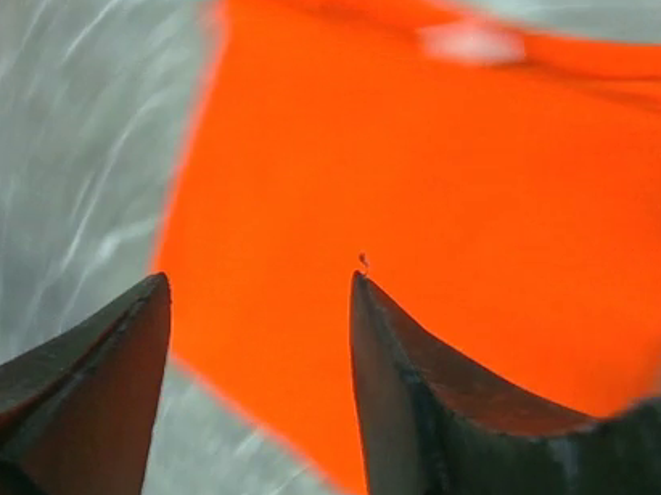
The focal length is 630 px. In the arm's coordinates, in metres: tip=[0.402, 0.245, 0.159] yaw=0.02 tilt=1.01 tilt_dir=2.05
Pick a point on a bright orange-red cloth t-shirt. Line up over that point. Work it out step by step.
Bright orange-red cloth t-shirt: pixel (558, 200)
Where the gripper would land: (453, 256)
Gap right in the image ≈ 0.038 m
Gap up in the image ≈ 0.022 m
Image right, in the arm's axes = (cos(yaw), sin(yaw)) = (cos(0.02), sin(0.02)) = (1.000, 0.020)
Image up, in the arm's axes = (-sin(yaw), cos(yaw)) = (-0.020, 1.000)
Move = gap right × image right + gap up × image up = 0.038 × (1.000, 0.020) + 0.022 × (-0.020, 1.000) = (0.038, 0.023) m
Goal = tip + move = (0.402, 0.245) + (0.038, 0.023) = (0.440, 0.268) m
Length of the move = √(0.038² + 0.023²) = 0.044 m
Lined up already (within 0.02 m)? 0.044 ≥ 0.02, so no
